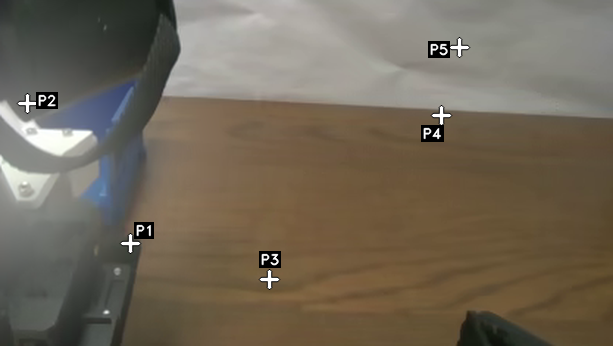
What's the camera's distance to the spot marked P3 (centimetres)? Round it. 35cm
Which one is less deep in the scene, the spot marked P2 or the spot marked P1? the spot marked P2
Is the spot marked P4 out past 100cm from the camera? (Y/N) N
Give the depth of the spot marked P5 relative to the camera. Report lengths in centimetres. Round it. 61cm
